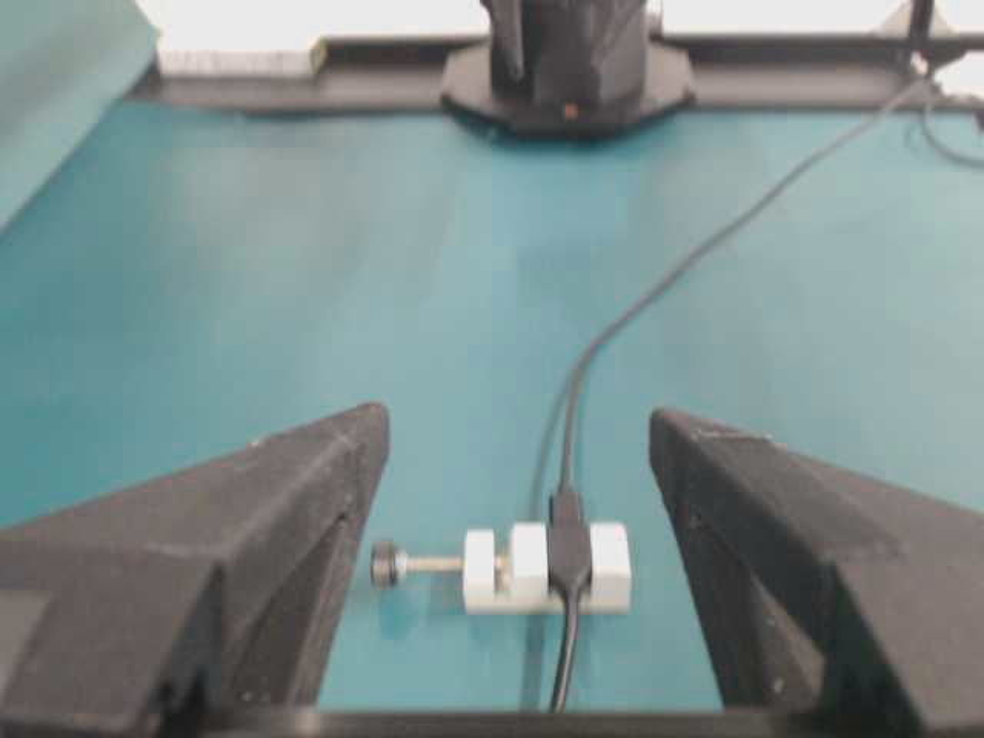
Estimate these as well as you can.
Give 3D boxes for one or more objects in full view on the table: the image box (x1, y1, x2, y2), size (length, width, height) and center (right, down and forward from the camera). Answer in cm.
1. white plastic block: [590, 523, 632, 612], [2.3, 1.3, 2.5], [4.3, 7.4, 35.8] cm
2. white plastic block: [463, 530, 497, 612], [2.5, 1.1, 1.9], [-0.4, 7.6, 36.3] cm

